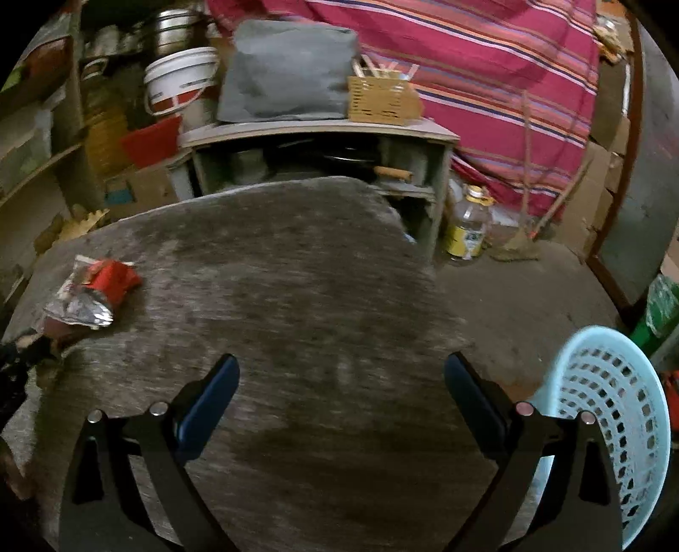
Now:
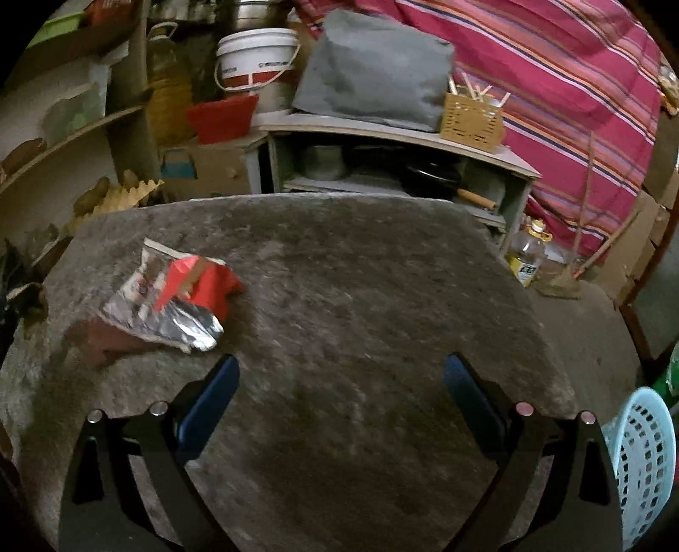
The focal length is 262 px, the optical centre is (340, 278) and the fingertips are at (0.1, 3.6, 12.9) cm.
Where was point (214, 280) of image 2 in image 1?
[110, 270]
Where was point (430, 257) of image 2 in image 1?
[300, 227]
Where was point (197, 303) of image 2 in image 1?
[93, 288]
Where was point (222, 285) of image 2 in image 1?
[120, 276]
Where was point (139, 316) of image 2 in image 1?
[68, 310]
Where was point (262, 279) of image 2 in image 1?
[158, 271]
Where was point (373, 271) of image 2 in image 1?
[245, 248]
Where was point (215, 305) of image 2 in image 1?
[108, 289]
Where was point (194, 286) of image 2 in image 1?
[94, 276]
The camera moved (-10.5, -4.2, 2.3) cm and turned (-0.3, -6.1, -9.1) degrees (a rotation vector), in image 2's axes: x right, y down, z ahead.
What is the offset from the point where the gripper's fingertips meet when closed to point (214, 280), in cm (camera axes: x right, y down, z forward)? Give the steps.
Same point in image 1: (110, 270)
Lens distortion: too large to triangulate
Depth ≈ 18.1 cm
Right of the camera ≈ -9.5 cm
Down from the camera ≈ 0.1 cm
Offset = (right, down, depth) − fingertips = (-9.5, 0.1, 18.1) − (0.1, 3.6, 12.9) = (-9.6, -3.5, 5.2) cm
If I closed now, would that point be between the fingertips? no
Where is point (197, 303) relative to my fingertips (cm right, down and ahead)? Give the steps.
Same point in image 1: (93, 288)
Lens distortion: too large to triangulate
Depth ≈ 15.4 cm
Right of the camera ≈ -9.5 cm
Down from the camera ≈ 1.7 cm
Offset = (right, down, depth) − fingertips = (-9.5, 1.7, 15.4) − (0.1, 3.6, 12.9) = (-9.6, -1.9, 2.5) cm
If I closed now, would that point be between the fingertips? no
